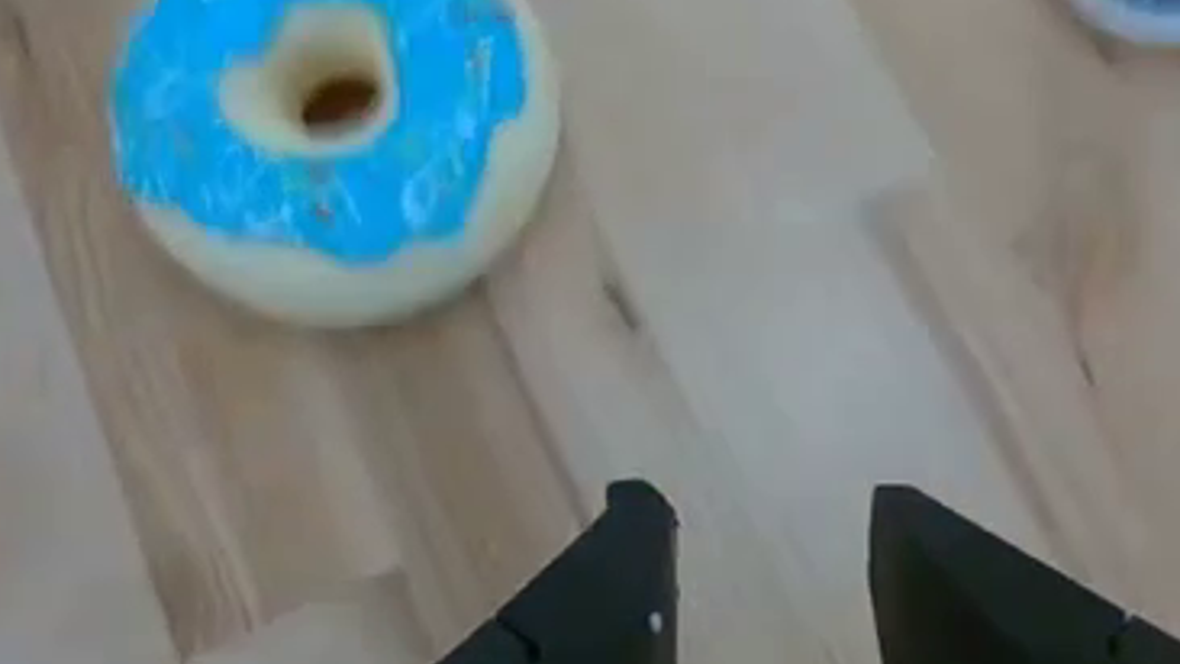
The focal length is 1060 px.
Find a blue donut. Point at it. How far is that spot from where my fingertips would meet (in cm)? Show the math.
Where the fingertips would meet: pixel (775, 530), depth ≈ 10.9 cm
Blue donut: pixel (353, 204), depth ≈ 18.2 cm
Forward = object depth - fingertip depth = 18.2 - 10.9 = 7.3 cm
Right of the fingertips ≈ -6.6 cm
Down from the fingertips ≈ -4.4 cm
Total distance = √(forward² + right² + down²) = √(7.3² + (-6.6)² + (-4.4)²) = 10.8 cm
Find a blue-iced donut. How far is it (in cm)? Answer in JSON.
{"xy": [336, 78], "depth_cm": 20.2}
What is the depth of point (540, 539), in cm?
19.7
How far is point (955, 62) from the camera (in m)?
0.22
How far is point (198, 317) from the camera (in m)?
0.21
